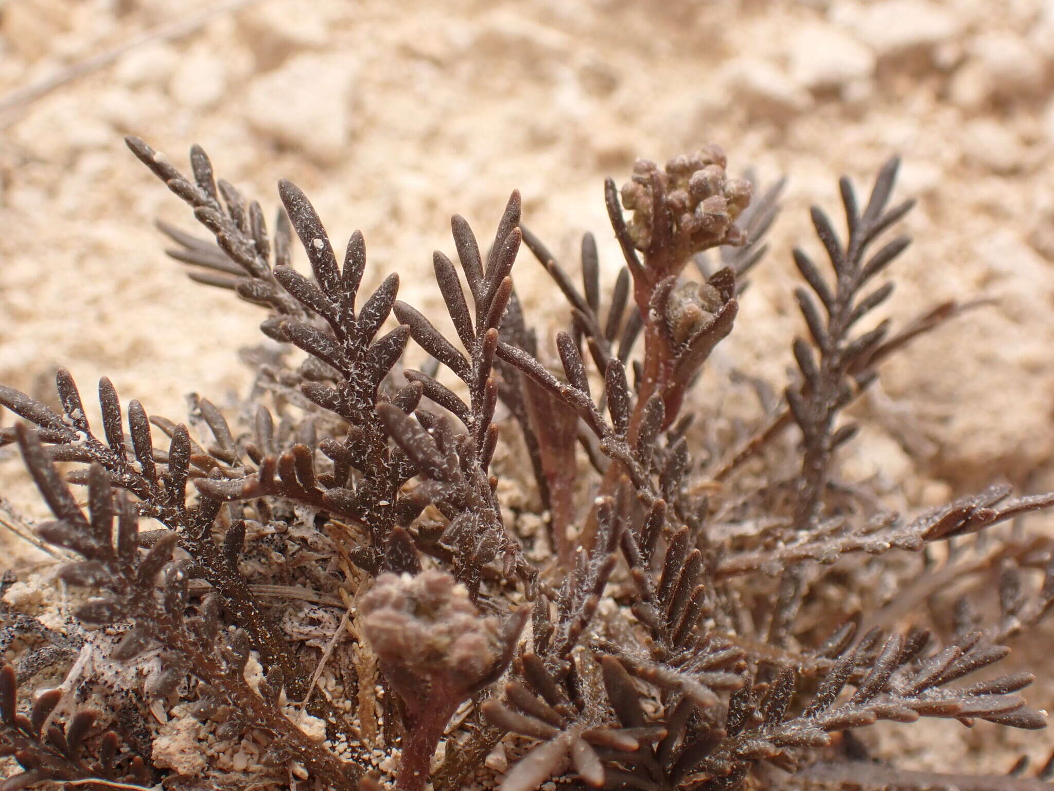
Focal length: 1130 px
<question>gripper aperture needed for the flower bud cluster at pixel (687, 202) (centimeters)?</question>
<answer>approx. 1.0 centimeters</answer>
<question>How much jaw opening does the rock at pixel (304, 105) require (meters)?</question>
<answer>approx. 0.012 meters</answer>
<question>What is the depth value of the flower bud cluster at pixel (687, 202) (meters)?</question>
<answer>approx. 0.090 meters</answer>
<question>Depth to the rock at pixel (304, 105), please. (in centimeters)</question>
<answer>approx. 14.5 centimeters</answer>
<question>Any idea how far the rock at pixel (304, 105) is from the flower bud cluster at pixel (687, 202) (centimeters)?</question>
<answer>approx. 7.2 centimeters</answer>
